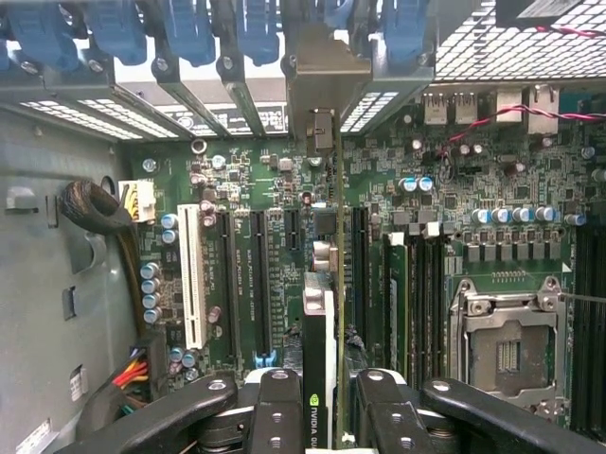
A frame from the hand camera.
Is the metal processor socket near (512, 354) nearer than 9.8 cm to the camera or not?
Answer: nope
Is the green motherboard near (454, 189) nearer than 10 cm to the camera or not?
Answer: nope
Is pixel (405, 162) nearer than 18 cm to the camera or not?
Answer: nope
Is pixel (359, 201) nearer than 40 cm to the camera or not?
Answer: yep
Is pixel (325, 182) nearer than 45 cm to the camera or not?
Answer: yep
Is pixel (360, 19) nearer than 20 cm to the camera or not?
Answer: yep
